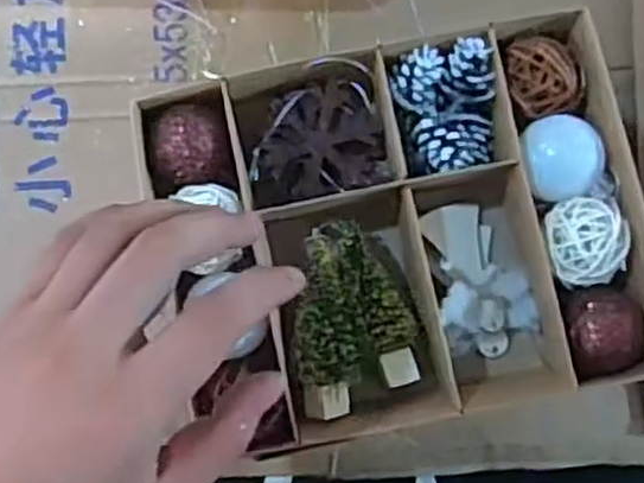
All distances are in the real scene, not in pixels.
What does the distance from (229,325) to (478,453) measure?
31.2cm

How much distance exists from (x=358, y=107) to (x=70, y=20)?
0.237m

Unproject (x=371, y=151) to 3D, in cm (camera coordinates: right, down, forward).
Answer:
(2.3, -4.2, 40.2)

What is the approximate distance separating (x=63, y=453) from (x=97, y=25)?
0.344 m

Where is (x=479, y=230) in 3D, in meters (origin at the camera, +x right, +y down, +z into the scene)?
(0.075, -0.005, 0.412)

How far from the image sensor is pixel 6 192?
52.5 centimetres

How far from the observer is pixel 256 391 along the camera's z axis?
0.315 m

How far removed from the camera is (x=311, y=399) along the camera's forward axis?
1.247 ft

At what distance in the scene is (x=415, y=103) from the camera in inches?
15.20

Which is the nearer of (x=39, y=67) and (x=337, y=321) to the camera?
(x=337, y=321)

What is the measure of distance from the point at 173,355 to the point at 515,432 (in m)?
0.335

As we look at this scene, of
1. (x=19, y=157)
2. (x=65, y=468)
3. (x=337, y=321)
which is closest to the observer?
(x=65, y=468)

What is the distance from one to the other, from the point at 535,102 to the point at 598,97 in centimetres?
2.7

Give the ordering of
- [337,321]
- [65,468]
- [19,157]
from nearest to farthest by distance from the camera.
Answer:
[65,468] → [337,321] → [19,157]

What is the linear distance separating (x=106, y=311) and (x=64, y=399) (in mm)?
31

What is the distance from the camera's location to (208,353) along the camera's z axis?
0.282 metres

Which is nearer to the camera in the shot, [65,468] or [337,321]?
[65,468]

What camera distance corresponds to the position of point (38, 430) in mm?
263

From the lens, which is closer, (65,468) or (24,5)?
(65,468)

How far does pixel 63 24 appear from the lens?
53.4cm

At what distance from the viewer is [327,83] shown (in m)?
0.395

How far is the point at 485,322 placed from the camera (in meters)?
0.392

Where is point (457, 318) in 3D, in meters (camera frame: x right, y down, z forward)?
(0.060, 0.035, 0.389)
